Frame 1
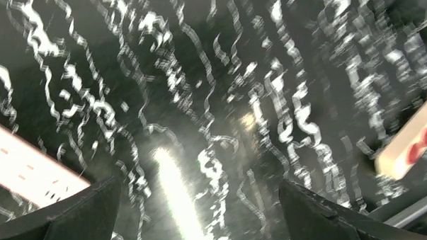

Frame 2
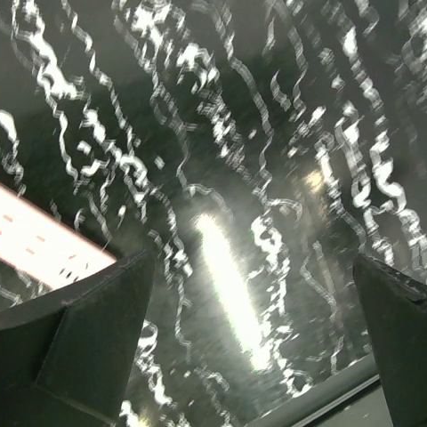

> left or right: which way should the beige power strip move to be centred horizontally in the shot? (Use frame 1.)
right
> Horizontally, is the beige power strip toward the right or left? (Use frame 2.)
left
